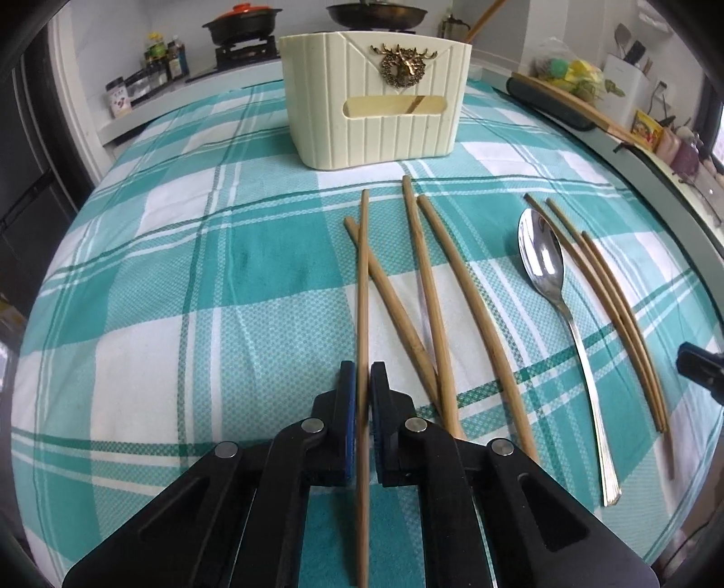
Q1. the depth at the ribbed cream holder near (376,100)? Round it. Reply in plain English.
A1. 0.18 meters.

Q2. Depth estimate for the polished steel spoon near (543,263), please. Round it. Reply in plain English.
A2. It's about 0.15 meters away.

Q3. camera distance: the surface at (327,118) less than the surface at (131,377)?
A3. nope

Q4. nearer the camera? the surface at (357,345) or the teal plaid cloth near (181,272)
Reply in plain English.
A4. The surface at (357,345) is in front.

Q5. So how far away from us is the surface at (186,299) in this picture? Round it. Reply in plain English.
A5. Maybe 0.15 meters.

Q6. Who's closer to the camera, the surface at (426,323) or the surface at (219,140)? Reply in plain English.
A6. The surface at (426,323) is the nearer one.

